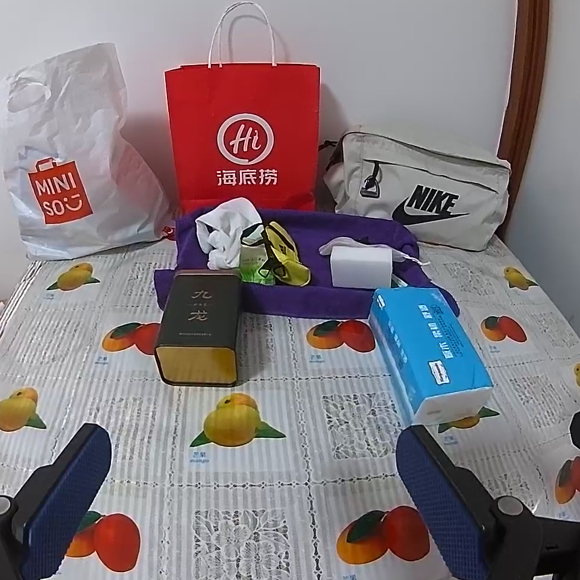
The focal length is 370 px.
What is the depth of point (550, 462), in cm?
28.8
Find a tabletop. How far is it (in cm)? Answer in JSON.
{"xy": [260, 510], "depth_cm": 28.5}
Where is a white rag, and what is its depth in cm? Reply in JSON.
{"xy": [227, 230], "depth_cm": 52.5}
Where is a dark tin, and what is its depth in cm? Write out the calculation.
Position in the image: (200, 332)
Opposite edges: (160, 326), (238, 329)
Apparent size = √((238 - 160)² + (329 - 326)²) = 78 px
Real size ≈ 7.7 cm
Depth = focal length · real size / apparent size = 370 · 7.7 / 78 = 36.5 cm
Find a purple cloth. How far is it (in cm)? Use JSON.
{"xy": [290, 296], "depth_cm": 44.3}
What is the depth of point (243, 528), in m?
0.274
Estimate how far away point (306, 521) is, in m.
0.277
